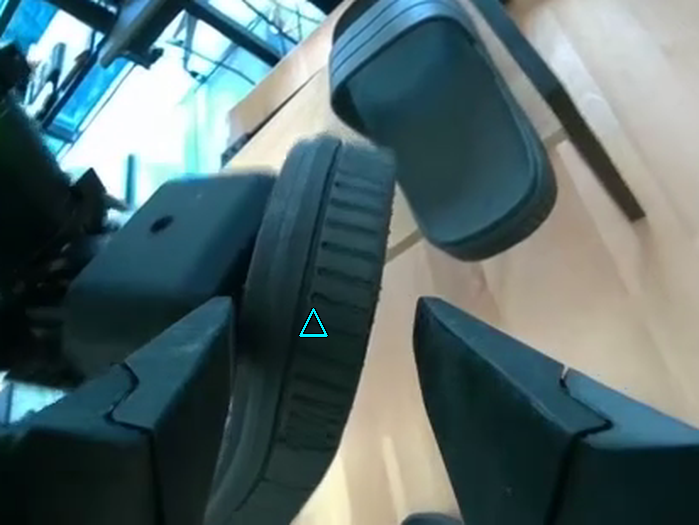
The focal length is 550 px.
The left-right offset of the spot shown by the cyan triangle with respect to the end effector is 0.3 cm to the left.
